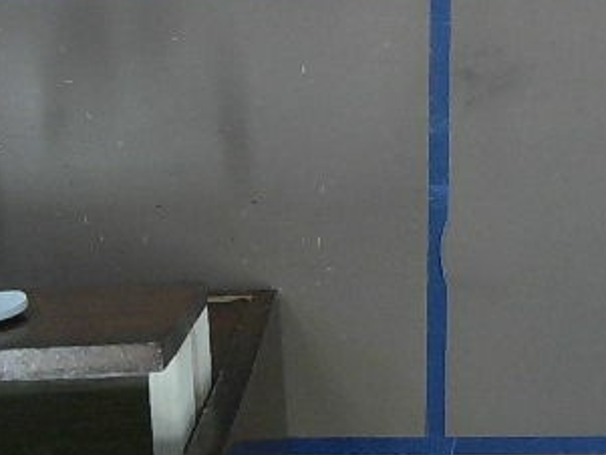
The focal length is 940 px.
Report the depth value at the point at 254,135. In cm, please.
46.2 centimetres.
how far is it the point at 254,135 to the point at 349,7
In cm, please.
7.8 centimetres.
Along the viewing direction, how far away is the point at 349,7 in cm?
44.5 centimetres.
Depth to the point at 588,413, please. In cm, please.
48.1 centimetres.
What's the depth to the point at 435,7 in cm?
44.3 centimetres.
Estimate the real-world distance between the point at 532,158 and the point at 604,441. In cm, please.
15.4 centimetres.
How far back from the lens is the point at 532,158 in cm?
45.5 centimetres.
